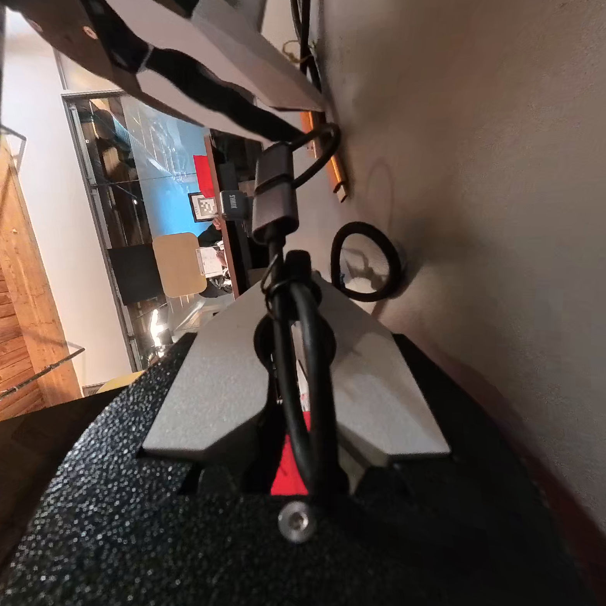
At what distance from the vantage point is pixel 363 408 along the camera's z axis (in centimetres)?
7.3

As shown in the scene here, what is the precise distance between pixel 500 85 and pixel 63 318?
4.59 m

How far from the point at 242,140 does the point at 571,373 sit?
4.25 m

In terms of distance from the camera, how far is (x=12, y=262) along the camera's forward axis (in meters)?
3.36

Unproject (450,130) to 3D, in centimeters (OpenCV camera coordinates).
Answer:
(3.9, -4.5, 8.4)

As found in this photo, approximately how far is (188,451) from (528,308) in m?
0.08

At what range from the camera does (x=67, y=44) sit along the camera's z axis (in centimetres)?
16.2

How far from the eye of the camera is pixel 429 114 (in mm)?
91

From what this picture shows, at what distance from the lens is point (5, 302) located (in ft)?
10.89

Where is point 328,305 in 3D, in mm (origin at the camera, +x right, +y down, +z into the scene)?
(9, 1, 110)

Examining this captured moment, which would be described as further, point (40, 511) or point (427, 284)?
point (427, 284)

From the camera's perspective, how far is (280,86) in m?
0.14

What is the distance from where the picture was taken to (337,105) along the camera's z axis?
0.519ft

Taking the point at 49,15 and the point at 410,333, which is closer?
the point at 410,333

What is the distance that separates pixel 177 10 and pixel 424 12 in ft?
0.31

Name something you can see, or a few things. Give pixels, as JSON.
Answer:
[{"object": "black cable", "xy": [317, 367]}]

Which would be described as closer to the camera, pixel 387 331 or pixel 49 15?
pixel 387 331

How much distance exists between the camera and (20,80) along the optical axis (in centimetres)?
324.2
